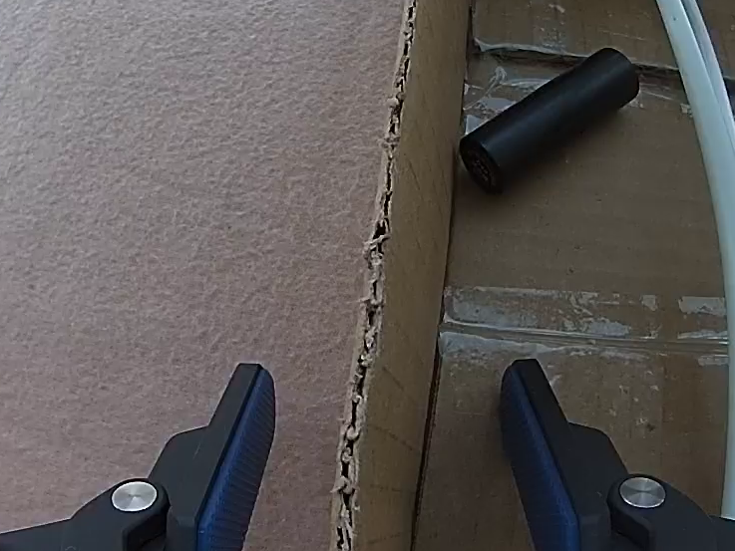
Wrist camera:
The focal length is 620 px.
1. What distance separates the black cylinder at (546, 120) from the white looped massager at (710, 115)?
4.1 cm.
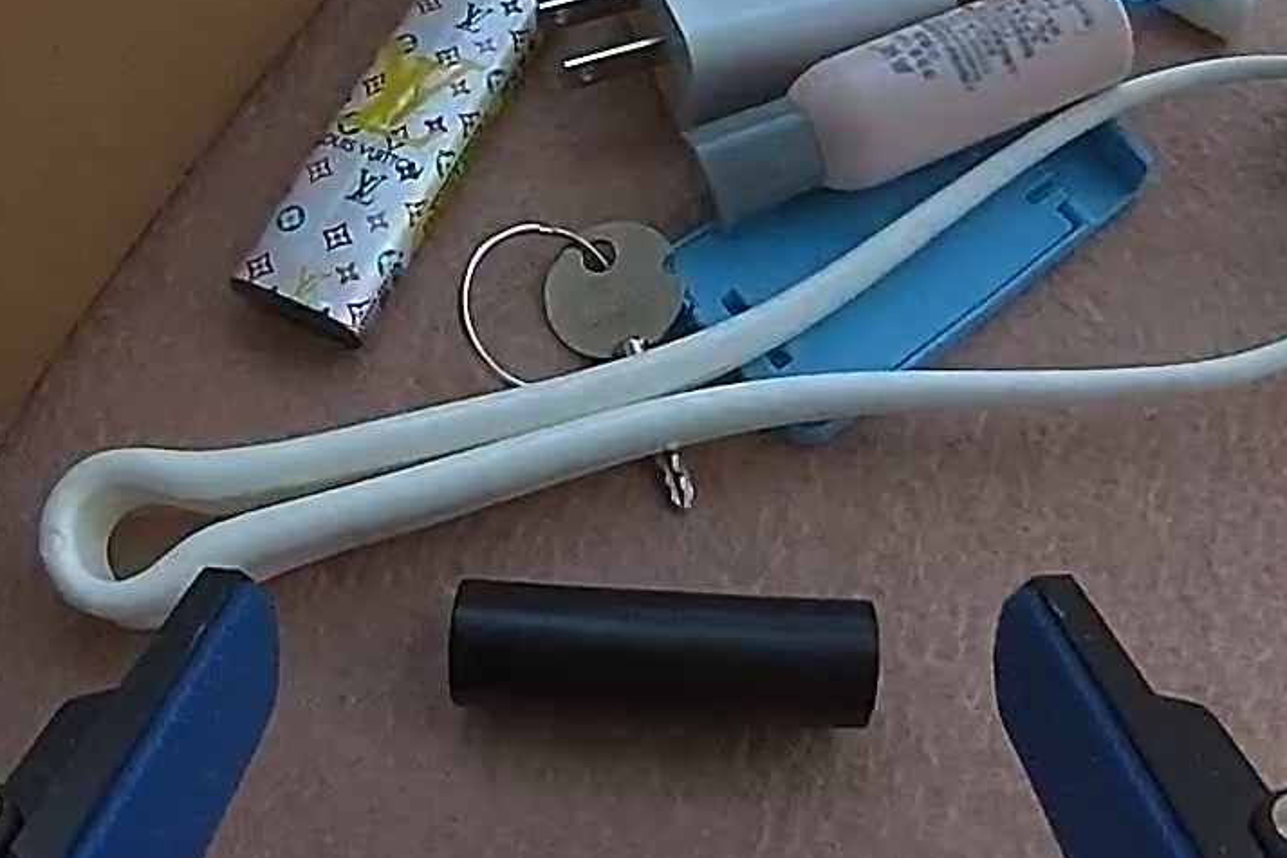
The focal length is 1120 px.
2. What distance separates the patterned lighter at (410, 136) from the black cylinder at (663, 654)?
8.4 cm.
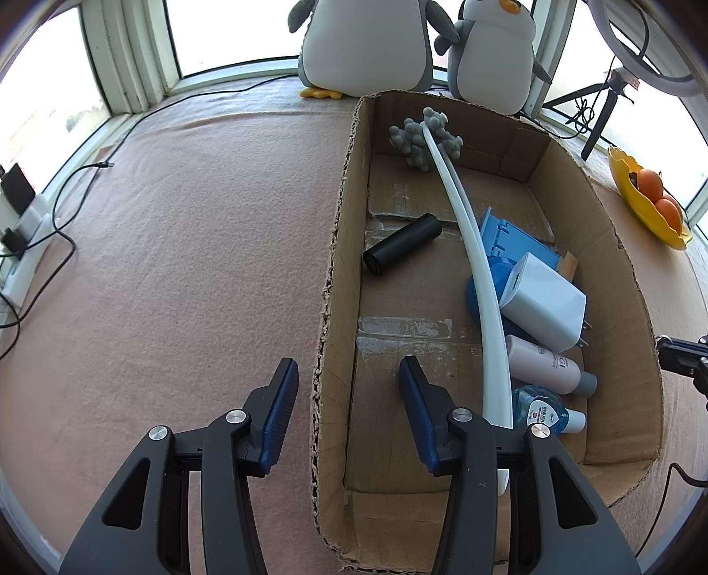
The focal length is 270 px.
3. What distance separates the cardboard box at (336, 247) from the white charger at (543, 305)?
10.1 cm.
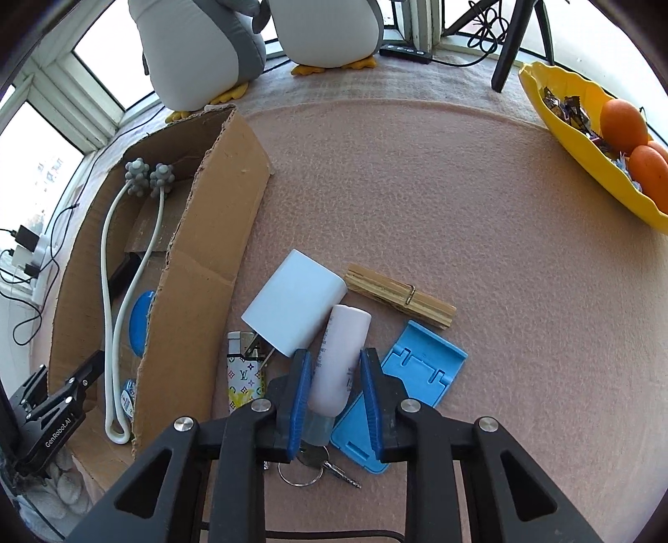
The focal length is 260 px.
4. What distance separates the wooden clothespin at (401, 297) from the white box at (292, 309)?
5.3 cm.
